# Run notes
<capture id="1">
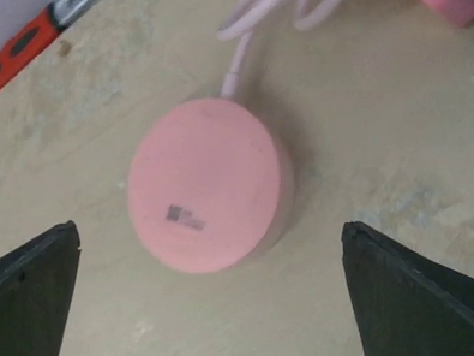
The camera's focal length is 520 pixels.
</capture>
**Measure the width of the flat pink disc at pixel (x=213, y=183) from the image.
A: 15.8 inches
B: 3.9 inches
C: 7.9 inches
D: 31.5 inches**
B: 3.9 inches

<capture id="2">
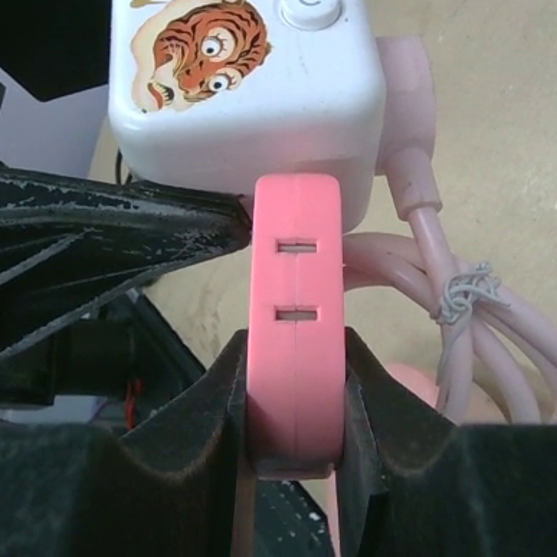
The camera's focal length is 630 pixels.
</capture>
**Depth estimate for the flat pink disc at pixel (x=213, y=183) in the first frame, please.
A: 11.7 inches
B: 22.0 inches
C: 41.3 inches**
A: 11.7 inches

